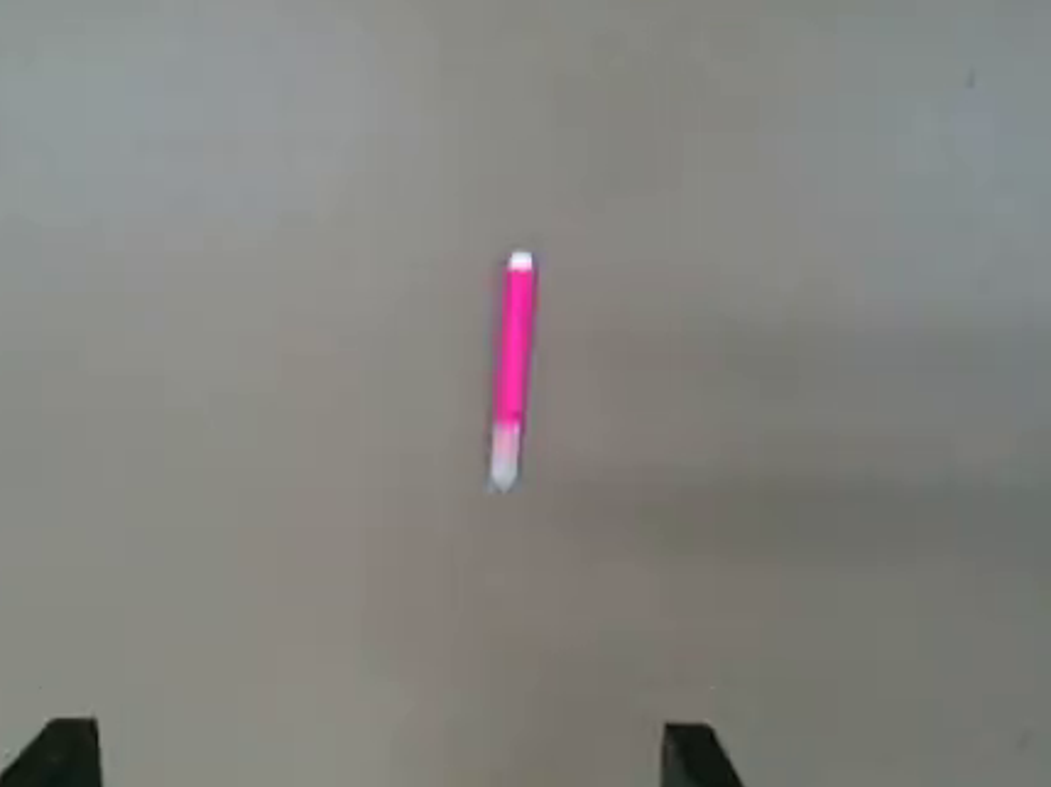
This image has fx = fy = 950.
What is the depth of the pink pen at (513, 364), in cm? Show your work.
Actual size ≈ 14.2 cm
Opposite edges: (502, 492), (523, 250)
Apparent size = √((523 - 502)² + (492 - 250)²) = 243 px
Depth = focal length × actual size / apparent size = 950 × 14.2 / 243 = 55.5 cm
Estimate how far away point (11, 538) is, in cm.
59.9
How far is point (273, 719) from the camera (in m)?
0.616
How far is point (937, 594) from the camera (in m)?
0.578
